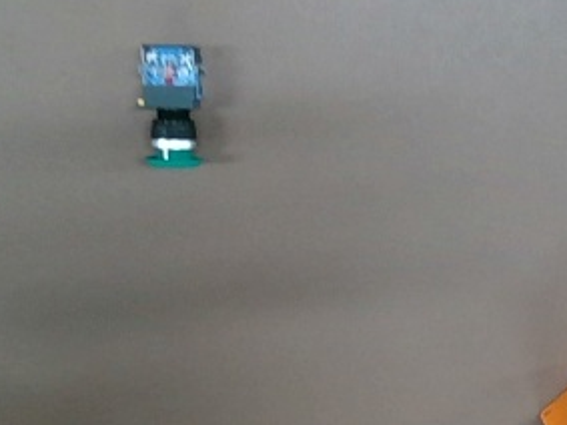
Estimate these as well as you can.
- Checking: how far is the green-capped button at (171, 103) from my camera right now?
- That's 51.8 centimetres.
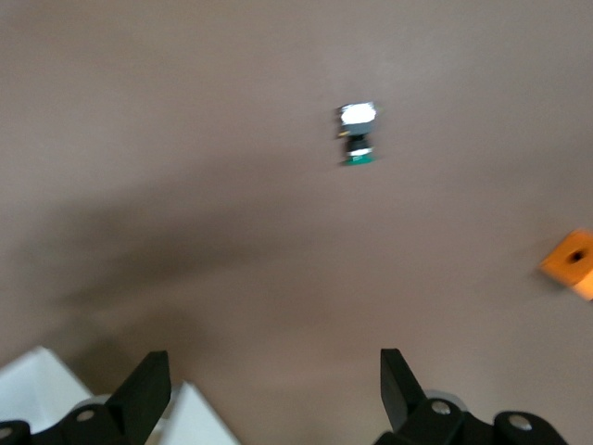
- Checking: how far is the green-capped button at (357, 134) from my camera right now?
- That's 47.1 centimetres.
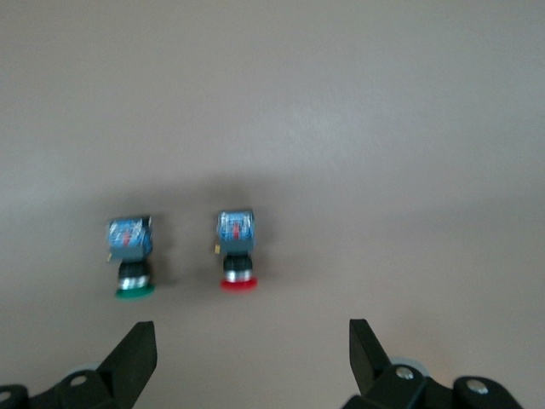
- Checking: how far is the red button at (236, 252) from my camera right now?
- That's 33.6 centimetres.
